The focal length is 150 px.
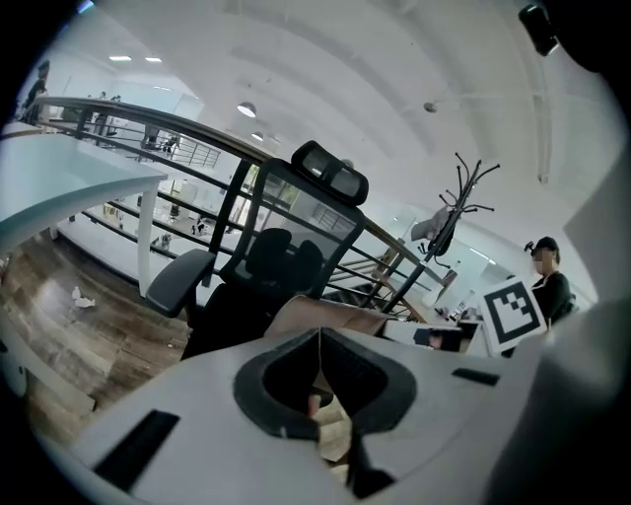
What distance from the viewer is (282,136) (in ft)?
13.752

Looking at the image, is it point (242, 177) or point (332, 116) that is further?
point (332, 116)

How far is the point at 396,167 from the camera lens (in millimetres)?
3450

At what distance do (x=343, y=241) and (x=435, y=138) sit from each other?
362.1cm

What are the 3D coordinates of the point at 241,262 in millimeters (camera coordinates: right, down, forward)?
(-304, 42, 556)

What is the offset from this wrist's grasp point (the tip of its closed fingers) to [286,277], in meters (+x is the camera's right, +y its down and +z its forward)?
(-0.142, 0.057, 0.525)

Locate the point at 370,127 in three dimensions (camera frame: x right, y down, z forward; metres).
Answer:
(1.283, -3.017, 2.862)

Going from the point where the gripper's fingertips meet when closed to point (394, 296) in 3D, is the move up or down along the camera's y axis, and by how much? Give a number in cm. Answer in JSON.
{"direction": "down", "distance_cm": 21.0}

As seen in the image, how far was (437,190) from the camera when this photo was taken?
2.731 meters

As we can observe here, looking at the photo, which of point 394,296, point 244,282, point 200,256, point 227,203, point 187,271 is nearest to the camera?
point 187,271

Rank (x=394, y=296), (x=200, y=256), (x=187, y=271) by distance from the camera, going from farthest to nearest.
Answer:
1. (x=394, y=296)
2. (x=200, y=256)
3. (x=187, y=271)

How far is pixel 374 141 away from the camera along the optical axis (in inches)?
125.80

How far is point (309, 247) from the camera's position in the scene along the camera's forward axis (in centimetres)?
63.6

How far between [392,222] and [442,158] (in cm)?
205.7

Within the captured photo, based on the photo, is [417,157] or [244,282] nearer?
[244,282]

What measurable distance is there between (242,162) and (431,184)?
394.7 centimetres

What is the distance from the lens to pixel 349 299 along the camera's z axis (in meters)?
2.899

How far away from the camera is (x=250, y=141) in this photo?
423.8 cm

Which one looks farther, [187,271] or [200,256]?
[200,256]

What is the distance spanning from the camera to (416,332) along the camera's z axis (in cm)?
13.7

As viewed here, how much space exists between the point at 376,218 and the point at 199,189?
5.410 metres

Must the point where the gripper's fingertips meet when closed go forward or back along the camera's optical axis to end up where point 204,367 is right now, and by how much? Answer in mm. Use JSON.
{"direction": "back", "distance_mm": 64}

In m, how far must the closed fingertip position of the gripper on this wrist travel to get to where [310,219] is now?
0.541

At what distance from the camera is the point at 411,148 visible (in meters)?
2.781

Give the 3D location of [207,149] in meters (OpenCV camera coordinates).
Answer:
(-3.687, -3.474, 3.741)

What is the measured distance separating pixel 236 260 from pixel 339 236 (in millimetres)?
453

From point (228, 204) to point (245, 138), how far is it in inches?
216.87
